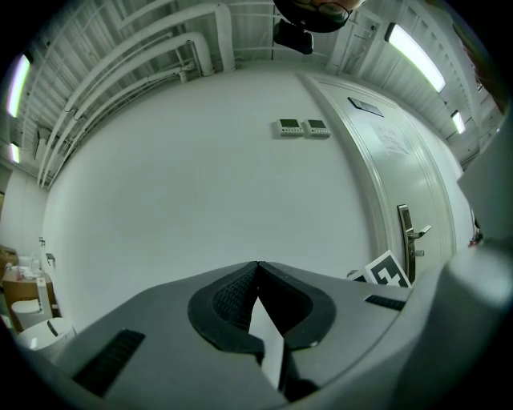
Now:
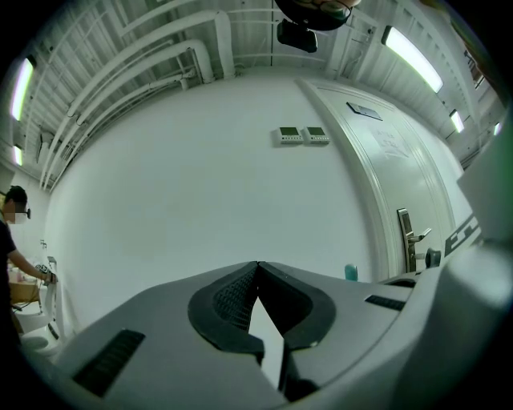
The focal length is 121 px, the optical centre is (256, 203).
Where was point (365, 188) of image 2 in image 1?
[366, 182]
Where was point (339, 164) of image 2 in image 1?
[340, 157]
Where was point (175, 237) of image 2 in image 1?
[171, 230]
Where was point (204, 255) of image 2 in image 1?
[201, 248]
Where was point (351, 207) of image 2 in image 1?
[352, 201]
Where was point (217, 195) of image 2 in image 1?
[215, 187]
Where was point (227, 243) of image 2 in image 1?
[224, 235]
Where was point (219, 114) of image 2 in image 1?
[218, 105]
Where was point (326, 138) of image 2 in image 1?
[327, 131]
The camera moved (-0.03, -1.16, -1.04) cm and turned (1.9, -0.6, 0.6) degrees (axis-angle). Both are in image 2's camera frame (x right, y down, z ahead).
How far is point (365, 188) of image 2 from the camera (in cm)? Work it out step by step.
In image 1: (366, 182)
Lens distortion: too large to triangulate
Estimated depth ≈ 34.3 cm
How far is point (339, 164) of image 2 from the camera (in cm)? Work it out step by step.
In image 1: (340, 157)
Lens distortion: too large to triangulate
Estimated depth ≈ 37.9 cm
